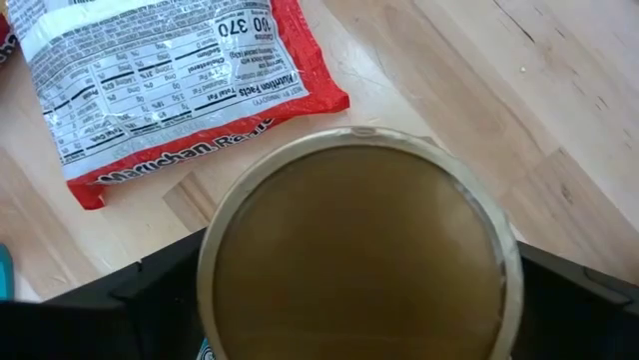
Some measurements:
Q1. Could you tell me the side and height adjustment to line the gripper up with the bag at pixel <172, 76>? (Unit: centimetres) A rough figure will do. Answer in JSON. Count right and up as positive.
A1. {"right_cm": -7, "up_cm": 5}

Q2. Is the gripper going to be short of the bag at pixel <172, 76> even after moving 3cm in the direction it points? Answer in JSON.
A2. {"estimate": true}

